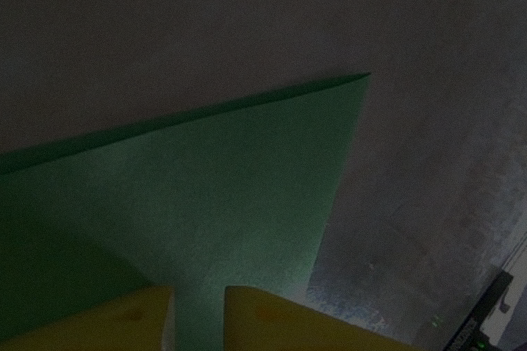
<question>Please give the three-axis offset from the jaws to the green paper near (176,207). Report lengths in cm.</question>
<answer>left: 0.3 cm, up: 2.1 cm, forward: 0.1 cm</answer>
